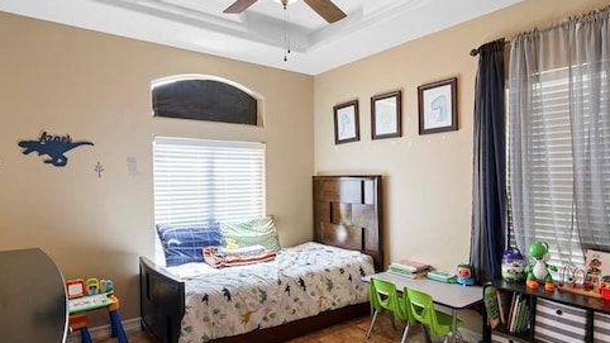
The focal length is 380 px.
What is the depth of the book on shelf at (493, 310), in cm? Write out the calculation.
Edges: (489, 285), (495, 329)
Actual size ~ 30.1 cm
Size in the image = sqrt((495 - 489)**2 + (329 - 285)**2) = 44 px
Depth = focal length * actual size / size in the image = 380 * 30.1 / 44 = 260.0 cm
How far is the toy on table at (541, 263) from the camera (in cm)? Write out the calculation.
Edges: (540, 241), (536, 288)
Actual size ~ 31.4 cm
Size in the image = sqrt((540 - 536)**2 + (288 - 241)**2) = 47 px
Depth = focal length * actual size / size in the image = 380 * 31.4 / 47 = 253.9 cm
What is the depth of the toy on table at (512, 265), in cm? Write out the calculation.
Edges: (513, 246), (513, 281)
Actual size ~ 24.3 cm
Size in the image = 281 - 246 = 35 px
Depth = focal length * actual size / size in the image = 380 * 24.3 / 35 = 263.8 cm
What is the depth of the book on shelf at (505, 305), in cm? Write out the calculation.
Edges: (506, 290), (501, 324)
Actual size ~ 23.1 cm
Size in the image = sqrt((506 - 501)**2 + (324 - 290)**2) = 34 px
Depth = focal length * actual size / size in the image = 380 * 23.1 / 34 = 258.2 cm
